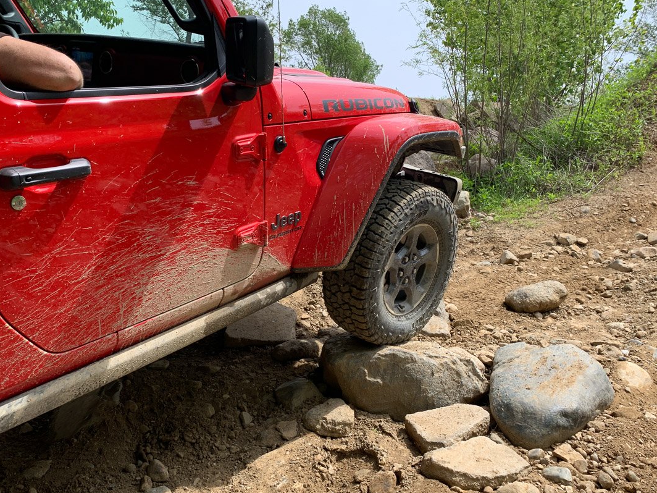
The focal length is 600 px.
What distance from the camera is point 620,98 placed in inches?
306

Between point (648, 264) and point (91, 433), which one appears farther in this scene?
point (648, 264)

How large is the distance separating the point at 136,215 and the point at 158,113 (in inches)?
13.0

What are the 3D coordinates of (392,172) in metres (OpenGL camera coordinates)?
(0.30, 0.36, -2.89)

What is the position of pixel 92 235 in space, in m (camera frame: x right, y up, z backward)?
(-0.71, 0.03, -1.78)

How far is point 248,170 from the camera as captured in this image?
2249 millimetres

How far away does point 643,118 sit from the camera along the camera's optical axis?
298 inches

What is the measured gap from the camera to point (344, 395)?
9.85ft

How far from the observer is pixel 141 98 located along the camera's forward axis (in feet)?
6.07

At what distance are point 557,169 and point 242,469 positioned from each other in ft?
18.9

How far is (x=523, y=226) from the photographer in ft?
18.9

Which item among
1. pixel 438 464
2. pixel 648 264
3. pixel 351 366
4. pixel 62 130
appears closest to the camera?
pixel 62 130

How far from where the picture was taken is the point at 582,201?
621 centimetres

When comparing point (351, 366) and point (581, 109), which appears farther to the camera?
point (581, 109)

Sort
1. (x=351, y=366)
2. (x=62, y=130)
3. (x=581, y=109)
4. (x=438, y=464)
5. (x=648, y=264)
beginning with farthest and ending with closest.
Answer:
(x=581, y=109) > (x=648, y=264) > (x=351, y=366) > (x=438, y=464) > (x=62, y=130)

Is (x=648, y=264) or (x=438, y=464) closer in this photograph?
(x=438, y=464)

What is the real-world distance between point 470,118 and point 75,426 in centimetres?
679

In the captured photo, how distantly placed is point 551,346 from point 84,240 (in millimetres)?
2365

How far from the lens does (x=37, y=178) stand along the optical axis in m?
1.58

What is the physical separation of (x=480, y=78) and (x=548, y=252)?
300cm

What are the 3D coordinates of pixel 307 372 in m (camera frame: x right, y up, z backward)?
(-0.12, -0.70, -3.33)

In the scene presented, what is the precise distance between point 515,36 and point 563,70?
1.19 meters

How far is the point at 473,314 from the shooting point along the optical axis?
402 cm
